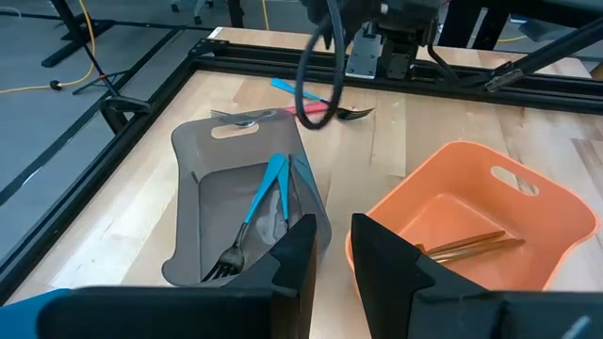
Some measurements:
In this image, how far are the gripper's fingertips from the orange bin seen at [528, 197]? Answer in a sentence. The distance separating the orange bin seen at [528, 197] from the fingertips is 0.288 m.
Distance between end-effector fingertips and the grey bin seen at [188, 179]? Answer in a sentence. From the fingertips, the distance to the grey bin seen at [188, 179] comes to 0.317 m.
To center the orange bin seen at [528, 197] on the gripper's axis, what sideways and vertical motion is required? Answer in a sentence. The sideways and vertical offset from the gripper's axis to the orange bin seen at [528, 197] is 0.213 m to the right and 0.071 m down.
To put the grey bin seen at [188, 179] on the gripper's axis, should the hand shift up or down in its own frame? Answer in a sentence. In the end effector's frame, the vertical direction toward the grey bin seen at [188, 179] is down.
